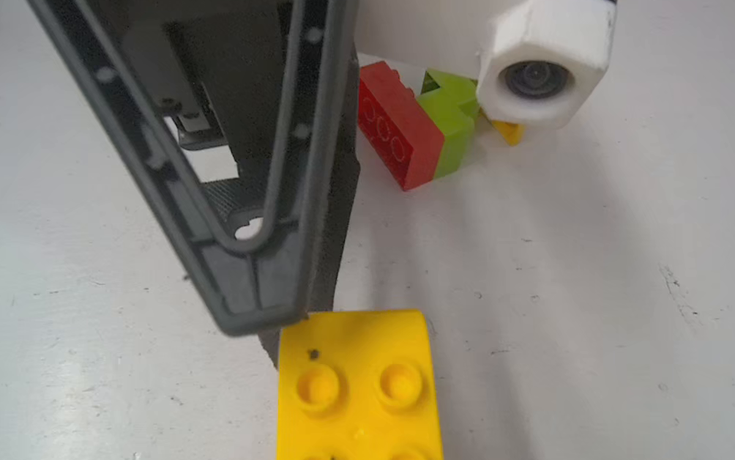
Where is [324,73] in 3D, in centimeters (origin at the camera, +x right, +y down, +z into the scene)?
(-0.7, -2.3, 8.2)

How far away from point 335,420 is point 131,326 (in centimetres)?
16.2

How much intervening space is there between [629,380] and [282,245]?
0.744ft

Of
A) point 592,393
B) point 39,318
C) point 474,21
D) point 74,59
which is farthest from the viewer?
point 592,393

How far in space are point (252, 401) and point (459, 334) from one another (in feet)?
0.341

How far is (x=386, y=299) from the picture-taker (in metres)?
0.245

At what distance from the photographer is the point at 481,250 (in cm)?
27.5

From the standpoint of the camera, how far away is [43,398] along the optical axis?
18.8 cm

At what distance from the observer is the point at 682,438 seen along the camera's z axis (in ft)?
0.769

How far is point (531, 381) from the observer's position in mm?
236

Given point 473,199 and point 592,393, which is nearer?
point 592,393

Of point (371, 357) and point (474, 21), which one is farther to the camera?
point (474, 21)

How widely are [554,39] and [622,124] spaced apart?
0.262 meters

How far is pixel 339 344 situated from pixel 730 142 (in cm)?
38.5

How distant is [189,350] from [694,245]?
0.290 metres

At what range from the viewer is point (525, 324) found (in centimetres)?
25.3

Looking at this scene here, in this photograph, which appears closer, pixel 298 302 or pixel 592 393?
pixel 298 302

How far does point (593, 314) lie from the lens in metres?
0.265

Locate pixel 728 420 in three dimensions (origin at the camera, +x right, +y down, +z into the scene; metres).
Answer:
(0.170, 0.086, 0.245)

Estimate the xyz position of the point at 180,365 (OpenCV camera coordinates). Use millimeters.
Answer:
(-84, 57, 208)

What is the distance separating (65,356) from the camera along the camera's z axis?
7.88 inches

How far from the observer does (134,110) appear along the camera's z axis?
0.080 m

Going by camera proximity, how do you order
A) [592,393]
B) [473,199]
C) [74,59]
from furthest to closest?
[473,199], [592,393], [74,59]
